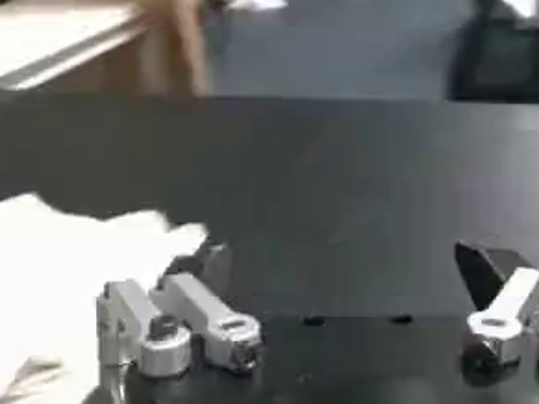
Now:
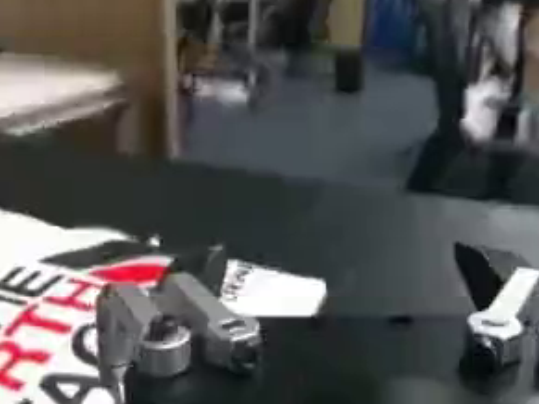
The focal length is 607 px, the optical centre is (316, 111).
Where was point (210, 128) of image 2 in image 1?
[244, 42]
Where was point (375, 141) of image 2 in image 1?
[416, 31]
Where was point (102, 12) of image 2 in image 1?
out of view
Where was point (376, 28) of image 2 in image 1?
out of view
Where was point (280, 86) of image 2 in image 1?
out of view
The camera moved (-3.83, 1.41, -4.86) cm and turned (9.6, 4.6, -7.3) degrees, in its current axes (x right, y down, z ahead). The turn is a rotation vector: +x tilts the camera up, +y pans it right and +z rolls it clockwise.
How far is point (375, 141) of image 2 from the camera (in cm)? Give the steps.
In image 1: (416, 31)
Lens distortion: small
Without the rotation = (416, 31) rotated by (-9.6, -4.6, 7.3) degrees = (369, 143)
Disparity in x = 369 - 375 = -6 px, too small to triangulate
Depth by eye: about 391.2 cm
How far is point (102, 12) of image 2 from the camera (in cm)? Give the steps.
In image 1: out of view, so can't triangulate
Depth by eye: about 156.5 cm
